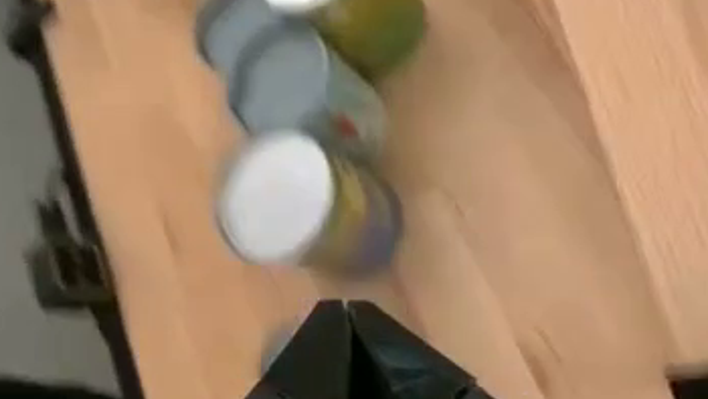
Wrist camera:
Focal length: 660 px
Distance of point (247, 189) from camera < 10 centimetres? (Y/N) N.
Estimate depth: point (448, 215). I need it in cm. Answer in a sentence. In camera coordinates, point (448, 215) has a depth of 37.7 centimetres.
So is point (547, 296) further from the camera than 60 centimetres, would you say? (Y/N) N.
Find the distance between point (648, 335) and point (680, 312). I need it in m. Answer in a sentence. Going straight from point (648, 335) to point (680, 312) covers 0.147 metres.
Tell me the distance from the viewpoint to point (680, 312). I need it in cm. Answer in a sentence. The depth of point (680, 312) is 19.2 centimetres.
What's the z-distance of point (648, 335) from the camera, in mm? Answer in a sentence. Looking through the camera, point (648, 335) is about 326 millimetres away.
